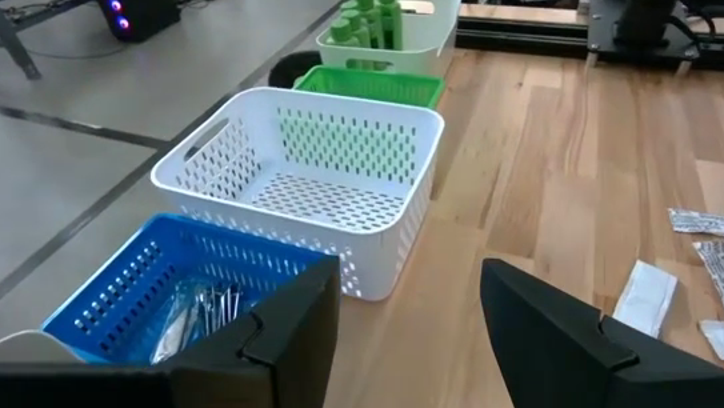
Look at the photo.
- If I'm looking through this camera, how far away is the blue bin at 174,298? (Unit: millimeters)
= 334
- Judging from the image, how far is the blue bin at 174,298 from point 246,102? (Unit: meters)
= 0.183
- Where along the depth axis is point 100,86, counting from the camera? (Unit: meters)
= 2.661
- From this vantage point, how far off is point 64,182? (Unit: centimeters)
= 195.0
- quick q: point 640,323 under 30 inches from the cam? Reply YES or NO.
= YES.
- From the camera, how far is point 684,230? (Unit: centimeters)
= 34.2
